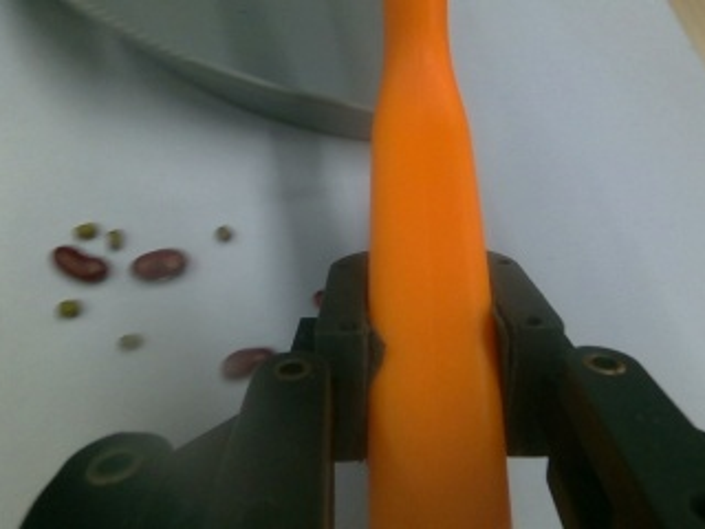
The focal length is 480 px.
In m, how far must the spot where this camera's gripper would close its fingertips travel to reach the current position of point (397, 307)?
0.031

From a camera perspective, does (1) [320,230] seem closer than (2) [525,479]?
No

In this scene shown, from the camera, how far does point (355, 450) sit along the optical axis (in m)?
0.077

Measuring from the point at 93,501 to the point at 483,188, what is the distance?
160mm

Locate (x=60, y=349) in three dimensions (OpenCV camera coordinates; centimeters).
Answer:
(-7.6, 2.2, 12.7)

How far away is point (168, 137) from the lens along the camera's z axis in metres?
0.162

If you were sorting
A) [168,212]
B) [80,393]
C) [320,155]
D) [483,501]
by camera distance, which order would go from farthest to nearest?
[320,155]
[168,212]
[80,393]
[483,501]

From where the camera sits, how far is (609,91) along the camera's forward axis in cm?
22.5

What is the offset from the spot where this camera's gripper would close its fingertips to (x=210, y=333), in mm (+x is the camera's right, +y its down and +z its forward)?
(-55, 11, 25)

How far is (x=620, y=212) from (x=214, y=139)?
16.1cm

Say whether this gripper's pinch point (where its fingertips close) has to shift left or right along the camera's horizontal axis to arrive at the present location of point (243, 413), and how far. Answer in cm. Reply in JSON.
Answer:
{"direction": "left", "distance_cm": 2.9}

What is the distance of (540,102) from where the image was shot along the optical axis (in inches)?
8.29

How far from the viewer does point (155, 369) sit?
5.10 inches

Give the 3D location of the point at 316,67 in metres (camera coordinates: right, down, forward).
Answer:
(-0.014, -0.077, 0.187)

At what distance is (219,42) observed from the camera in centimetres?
18.3

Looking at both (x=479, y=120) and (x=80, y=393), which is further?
(x=479, y=120)

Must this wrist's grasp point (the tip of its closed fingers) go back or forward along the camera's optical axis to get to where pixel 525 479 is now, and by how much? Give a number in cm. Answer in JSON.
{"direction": "forward", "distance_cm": 1.8}

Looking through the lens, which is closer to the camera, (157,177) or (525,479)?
(525,479)

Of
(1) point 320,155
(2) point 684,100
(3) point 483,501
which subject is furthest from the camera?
(2) point 684,100

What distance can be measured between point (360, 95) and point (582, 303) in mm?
113

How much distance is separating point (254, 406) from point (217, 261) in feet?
0.294

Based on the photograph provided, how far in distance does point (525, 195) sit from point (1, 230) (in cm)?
17.3

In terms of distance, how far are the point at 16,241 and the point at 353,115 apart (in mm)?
107

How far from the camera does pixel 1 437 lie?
0.116m

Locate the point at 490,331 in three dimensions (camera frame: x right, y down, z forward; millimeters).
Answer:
(23, 11, 80)

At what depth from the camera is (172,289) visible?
0.140 meters

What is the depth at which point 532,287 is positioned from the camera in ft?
0.287
